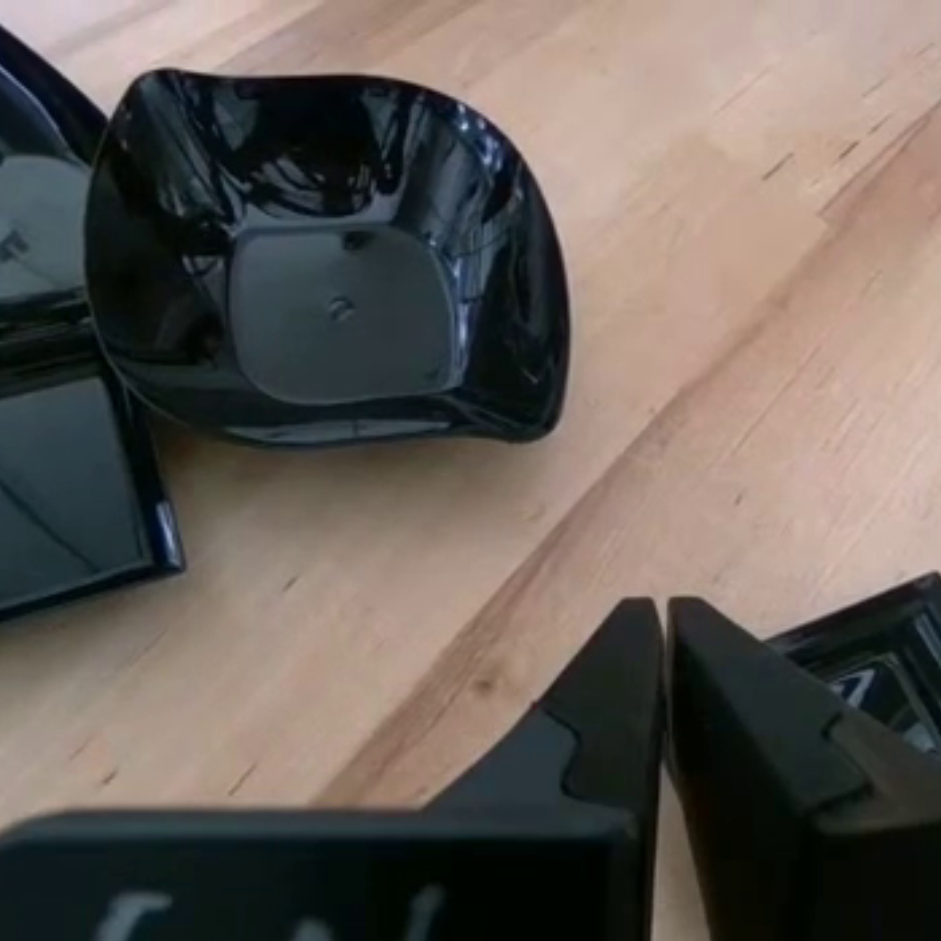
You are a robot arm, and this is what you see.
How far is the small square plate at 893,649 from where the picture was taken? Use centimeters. 16 centimeters
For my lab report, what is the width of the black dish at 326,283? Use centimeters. 9 centimeters
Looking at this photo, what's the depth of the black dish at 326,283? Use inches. 7 inches
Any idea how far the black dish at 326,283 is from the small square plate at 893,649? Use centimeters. 14 centimeters
